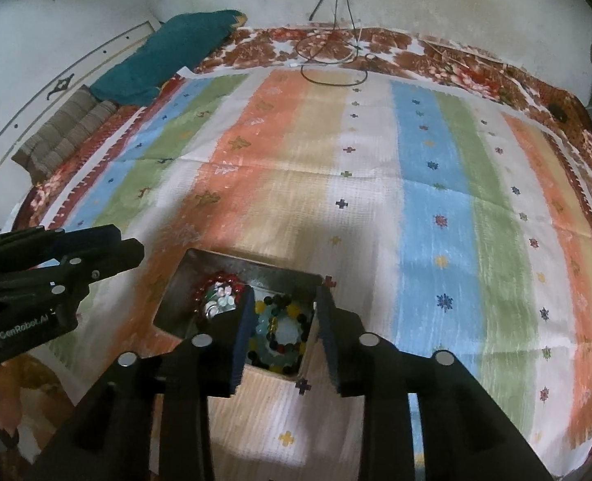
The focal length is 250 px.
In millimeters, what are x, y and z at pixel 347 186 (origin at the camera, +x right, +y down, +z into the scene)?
(72, -76, 343)

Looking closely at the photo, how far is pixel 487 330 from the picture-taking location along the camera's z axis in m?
0.218

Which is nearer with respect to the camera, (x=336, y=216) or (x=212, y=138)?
(x=336, y=216)

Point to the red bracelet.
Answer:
(216, 293)

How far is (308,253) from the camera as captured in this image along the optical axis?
0.297 metres

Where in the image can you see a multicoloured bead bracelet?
(278, 330)

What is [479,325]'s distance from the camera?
8.77 inches

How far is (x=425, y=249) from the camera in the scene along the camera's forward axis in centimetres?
28.3

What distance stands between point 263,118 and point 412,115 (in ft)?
1.007

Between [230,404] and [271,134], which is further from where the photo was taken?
[271,134]

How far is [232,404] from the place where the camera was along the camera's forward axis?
20.3cm

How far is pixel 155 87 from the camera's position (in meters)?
0.588

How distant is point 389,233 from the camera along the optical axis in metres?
0.298

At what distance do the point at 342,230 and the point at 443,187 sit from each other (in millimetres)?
180

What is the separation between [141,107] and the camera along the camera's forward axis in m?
0.574

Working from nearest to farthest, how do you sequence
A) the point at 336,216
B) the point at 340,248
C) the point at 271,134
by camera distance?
the point at 340,248 → the point at 336,216 → the point at 271,134

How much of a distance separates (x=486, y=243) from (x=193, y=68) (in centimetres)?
93.5

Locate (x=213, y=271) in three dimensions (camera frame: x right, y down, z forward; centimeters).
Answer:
(-9.3, 3.6, 27.3)

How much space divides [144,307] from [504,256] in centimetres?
47.9
